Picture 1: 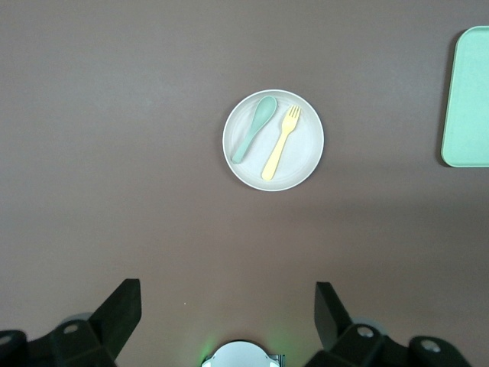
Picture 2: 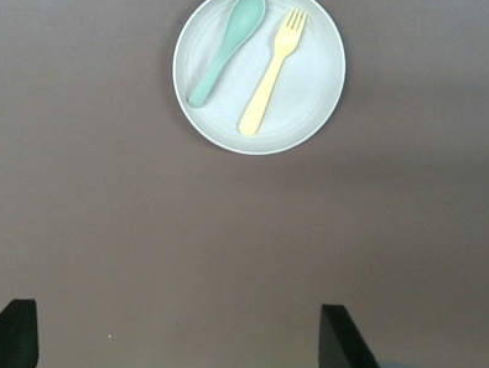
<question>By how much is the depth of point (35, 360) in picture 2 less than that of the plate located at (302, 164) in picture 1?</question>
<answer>464 mm</answer>
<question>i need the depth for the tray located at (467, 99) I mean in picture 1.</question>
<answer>583 mm</answer>
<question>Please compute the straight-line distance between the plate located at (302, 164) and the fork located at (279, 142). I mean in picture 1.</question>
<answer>66 mm</answer>
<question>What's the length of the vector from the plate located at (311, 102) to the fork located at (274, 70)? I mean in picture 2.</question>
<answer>60 mm</answer>
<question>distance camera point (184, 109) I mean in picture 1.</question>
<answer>597 mm</answer>
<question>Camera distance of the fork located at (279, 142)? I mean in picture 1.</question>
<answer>602 mm</answer>
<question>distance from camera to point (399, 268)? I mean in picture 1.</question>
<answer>661 mm</answer>
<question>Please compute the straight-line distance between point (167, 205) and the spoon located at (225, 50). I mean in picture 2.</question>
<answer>210 mm</answer>
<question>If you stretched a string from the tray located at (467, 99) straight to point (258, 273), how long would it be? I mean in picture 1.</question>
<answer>558 mm</answer>
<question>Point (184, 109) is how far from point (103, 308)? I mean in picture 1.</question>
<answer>525 mm</answer>
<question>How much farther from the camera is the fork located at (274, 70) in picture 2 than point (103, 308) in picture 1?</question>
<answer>448 mm</answer>
